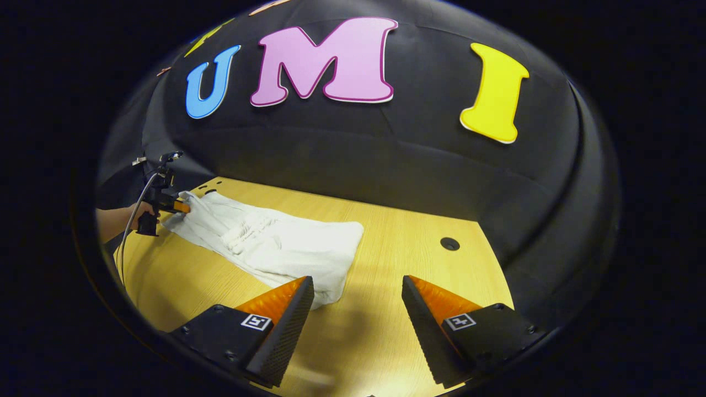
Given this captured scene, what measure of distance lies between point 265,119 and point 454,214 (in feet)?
2.079

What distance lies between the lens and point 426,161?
394 millimetres

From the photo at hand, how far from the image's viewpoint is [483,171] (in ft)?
1.186

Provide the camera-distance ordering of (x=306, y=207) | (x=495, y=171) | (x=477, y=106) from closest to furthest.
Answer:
(x=477, y=106), (x=495, y=171), (x=306, y=207)

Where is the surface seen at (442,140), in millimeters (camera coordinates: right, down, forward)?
(203, -164, 348)

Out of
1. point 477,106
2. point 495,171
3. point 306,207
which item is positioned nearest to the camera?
point 477,106

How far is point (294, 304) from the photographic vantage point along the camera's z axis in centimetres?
9.5

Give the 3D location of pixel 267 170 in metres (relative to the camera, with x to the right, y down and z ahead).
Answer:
(-0.289, -0.125, 0.533)

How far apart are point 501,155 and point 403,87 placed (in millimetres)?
305

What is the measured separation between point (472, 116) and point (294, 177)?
21.00 inches

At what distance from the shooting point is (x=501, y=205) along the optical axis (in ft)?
1.296

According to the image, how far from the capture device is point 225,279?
0.811 ft

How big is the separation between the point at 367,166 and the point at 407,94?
0.756 feet

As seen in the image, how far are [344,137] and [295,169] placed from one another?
0.193 m

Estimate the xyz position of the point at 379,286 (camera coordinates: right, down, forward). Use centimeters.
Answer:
(4.5, 17.0, 28.3)

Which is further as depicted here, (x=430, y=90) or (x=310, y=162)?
(x=310, y=162)

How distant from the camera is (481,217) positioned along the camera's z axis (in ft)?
1.492

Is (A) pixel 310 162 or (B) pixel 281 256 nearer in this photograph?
(B) pixel 281 256

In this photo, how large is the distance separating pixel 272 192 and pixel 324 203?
20.9 centimetres

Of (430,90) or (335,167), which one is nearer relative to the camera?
(430,90)

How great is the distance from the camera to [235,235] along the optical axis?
1.000 ft

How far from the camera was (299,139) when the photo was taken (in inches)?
16.70

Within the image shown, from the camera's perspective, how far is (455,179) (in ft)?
1.322
